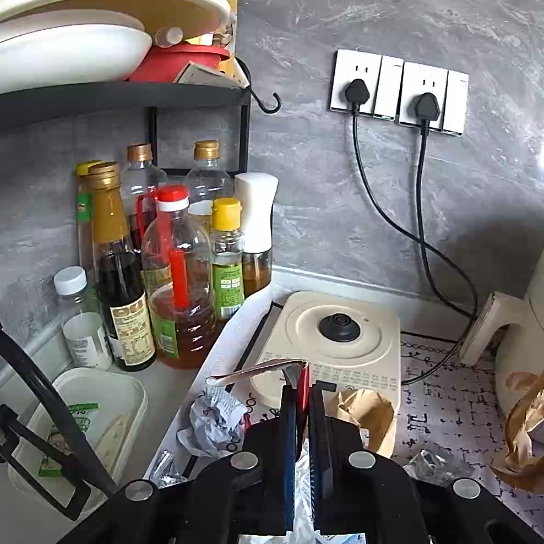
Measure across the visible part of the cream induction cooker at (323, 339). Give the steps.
Actual span ~ 17.3 cm
Opposite edges: (273, 325), (400, 362)
Span in pixels = sqrt((400 - 273)**2 + (362 - 325)**2) = 132 px
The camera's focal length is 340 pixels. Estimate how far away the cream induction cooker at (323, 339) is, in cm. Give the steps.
Distance = focal length * actual span / span in pixels = 340 * 17.3 / 132 = 44.6 cm
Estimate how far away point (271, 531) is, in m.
0.063
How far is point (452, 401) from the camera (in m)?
0.398
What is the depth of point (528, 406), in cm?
12.1
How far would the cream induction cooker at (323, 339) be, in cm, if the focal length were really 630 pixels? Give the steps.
Distance = focal length * actual span / span in pixels = 630 * 17.3 / 132 = 82.6 cm
